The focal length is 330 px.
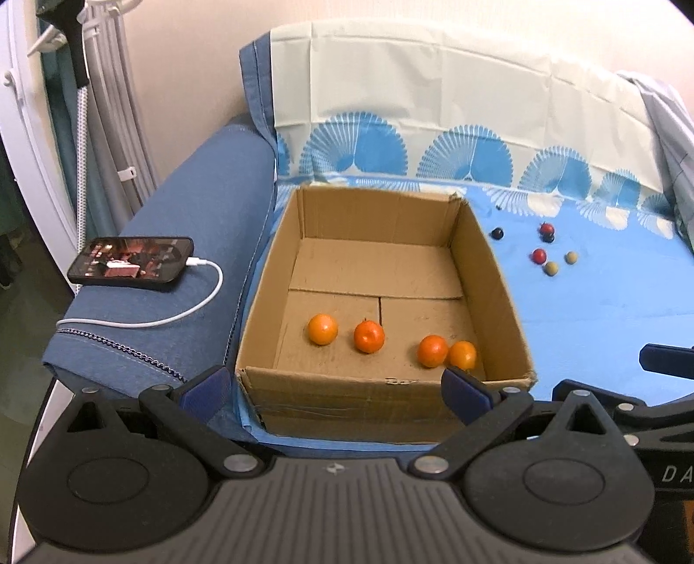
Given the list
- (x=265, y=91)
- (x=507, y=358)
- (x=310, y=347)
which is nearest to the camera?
(x=507, y=358)

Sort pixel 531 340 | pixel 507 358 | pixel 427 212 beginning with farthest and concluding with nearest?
pixel 427 212 → pixel 531 340 → pixel 507 358

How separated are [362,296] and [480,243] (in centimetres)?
19.0

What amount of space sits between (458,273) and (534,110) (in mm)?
568

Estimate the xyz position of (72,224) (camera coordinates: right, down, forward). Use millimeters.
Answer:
(-877, -192, 752)

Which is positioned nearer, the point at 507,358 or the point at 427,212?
the point at 507,358

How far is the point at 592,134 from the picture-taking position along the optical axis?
0.681 m

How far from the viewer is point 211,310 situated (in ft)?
1.121

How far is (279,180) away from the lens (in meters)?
0.753

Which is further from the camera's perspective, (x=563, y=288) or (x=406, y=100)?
(x=406, y=100)

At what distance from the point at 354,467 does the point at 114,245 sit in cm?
39.9

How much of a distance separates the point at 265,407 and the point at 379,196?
363 mm

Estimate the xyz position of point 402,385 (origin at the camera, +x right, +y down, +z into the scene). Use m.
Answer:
(0.048, 0.088, 0.263)

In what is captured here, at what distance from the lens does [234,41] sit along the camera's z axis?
69.6cm

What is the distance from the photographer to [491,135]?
0.717 meters

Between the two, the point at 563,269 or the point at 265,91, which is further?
the point at 265,91

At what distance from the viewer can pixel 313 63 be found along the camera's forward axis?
2.038ft

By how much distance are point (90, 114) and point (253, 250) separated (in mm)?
571

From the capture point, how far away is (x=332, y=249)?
1.807 ft

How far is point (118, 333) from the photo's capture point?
0.250 m

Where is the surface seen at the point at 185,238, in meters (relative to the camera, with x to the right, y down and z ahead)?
(-0.187, -0.051, 0.342)

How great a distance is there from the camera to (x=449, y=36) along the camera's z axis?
0.587 meters

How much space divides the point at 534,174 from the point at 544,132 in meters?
0.128
